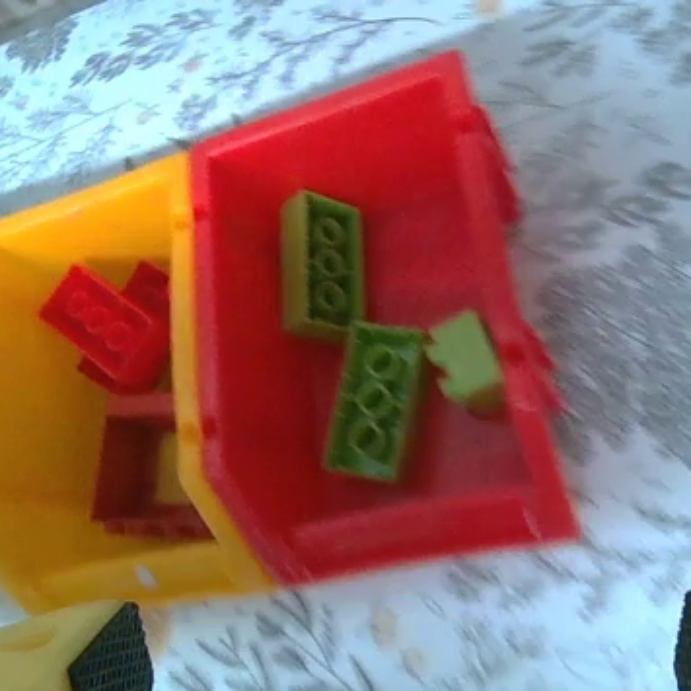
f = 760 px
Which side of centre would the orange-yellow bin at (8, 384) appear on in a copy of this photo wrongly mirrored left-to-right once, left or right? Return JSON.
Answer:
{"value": "right"}
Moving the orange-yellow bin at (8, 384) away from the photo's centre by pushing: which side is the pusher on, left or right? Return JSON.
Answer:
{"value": "right"}
